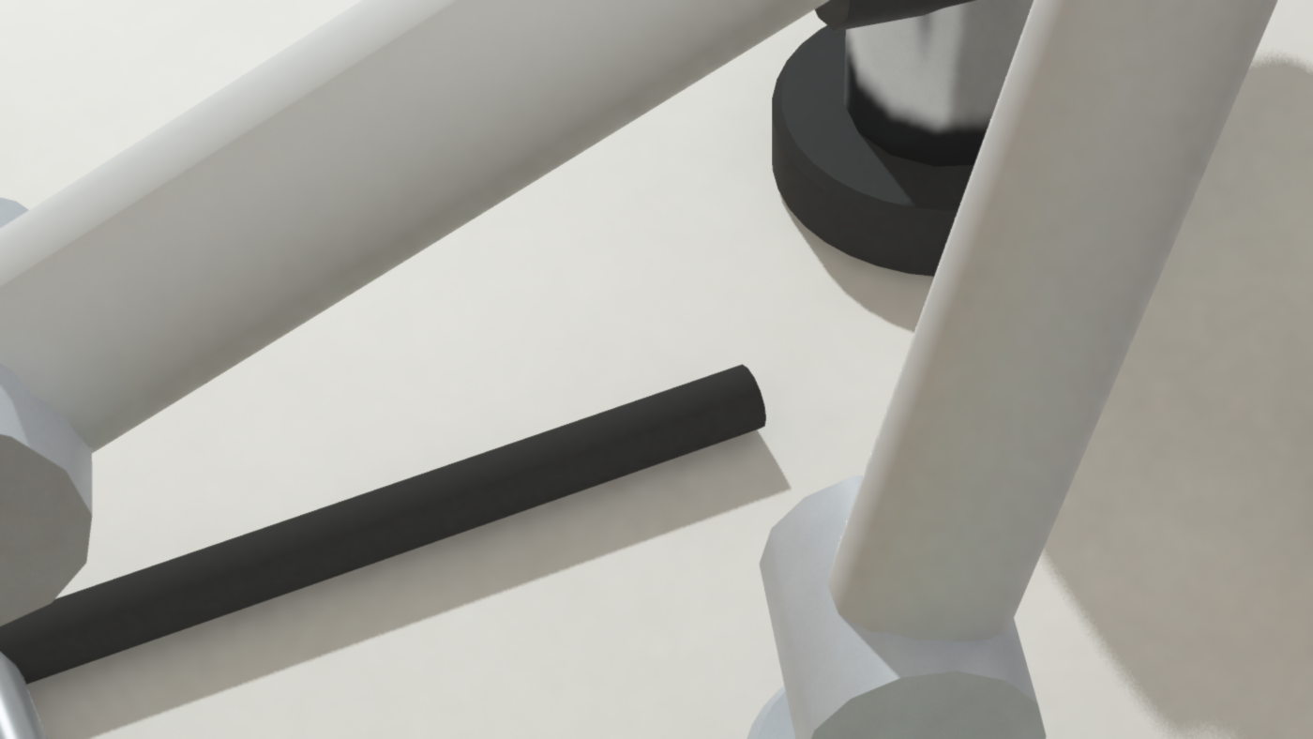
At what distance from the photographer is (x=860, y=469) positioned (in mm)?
1116

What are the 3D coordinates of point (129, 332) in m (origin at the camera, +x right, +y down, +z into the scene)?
(-0.121, -0.009, 0.703)

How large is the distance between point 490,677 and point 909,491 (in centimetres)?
23.8

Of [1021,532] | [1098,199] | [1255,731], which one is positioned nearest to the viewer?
[1098,199]

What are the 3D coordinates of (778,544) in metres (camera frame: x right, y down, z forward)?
(0.038, 0.054, 0.946)

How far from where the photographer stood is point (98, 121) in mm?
1264

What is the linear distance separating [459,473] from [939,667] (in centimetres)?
25.5

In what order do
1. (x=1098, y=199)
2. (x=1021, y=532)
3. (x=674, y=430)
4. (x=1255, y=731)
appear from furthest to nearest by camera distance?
(x=674, y=430) > (x=1255, y=731) > (x=1021, y=532) > (x=1098, y=199)

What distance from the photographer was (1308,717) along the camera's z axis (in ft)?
3.38

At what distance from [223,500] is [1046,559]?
11.73 inches

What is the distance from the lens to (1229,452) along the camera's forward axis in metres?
1.12

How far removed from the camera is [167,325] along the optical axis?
70.4cm

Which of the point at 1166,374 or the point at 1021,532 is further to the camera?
the point at 1166,374

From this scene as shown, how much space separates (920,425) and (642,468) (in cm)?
27.0

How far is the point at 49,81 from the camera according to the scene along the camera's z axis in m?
1.28

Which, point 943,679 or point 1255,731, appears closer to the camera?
point 943,679

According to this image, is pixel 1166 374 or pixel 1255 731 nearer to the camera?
pixel 1255 731

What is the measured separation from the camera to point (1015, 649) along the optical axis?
911 millimetres

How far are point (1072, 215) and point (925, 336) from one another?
7.4 centimetres

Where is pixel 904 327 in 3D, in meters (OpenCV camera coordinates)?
(0.095, -0.016, 1.166)

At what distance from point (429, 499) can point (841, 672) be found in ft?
0.76

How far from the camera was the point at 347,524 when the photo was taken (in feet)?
3.51

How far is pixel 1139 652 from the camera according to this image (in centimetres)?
105.2
